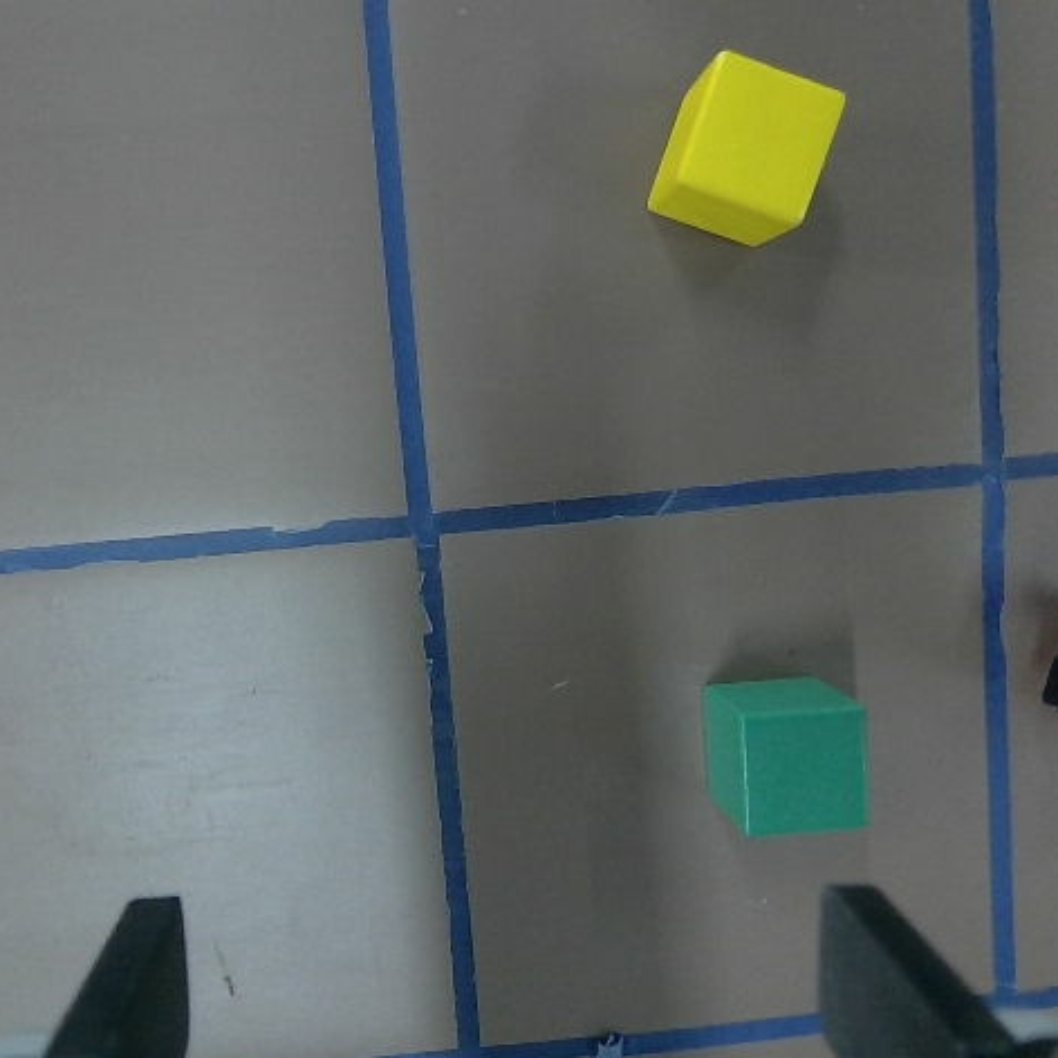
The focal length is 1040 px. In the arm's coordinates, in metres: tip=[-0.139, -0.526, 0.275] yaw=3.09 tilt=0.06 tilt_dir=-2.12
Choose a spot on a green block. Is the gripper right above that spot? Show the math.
Green block: pixel (790, 772)
Spot straight below the gripper: (429, 639)
Offset right in the image ~ 0.135 m
Offset up in the image ~ -0.047 m
Image right, in the arm's axes = (cos(yaw), sin(yaw)) = (cos(3.09), sin(3.09)) = (-0.999, 0.052)
Image up, in the arm's axes = (-sin(yaw), cos(yaw)) = (-0.052, -0.999)
Move = offset right * image right + offset up * image up = 0.135 * (-0.999, 0.052) + (-0.047) * (-0.052, -0.999) = (-0.132, 0.054) m
Target = tip + move = (-0.139, -0.526) + (-0.132, 0.054) = (-0.271, -0.472) m
Distance to move = sqrt((-0.132)**2 + 0.054**2) = 0.143 m
Lined up (within 0.02 m)? 0.143 >= 0.02, so no
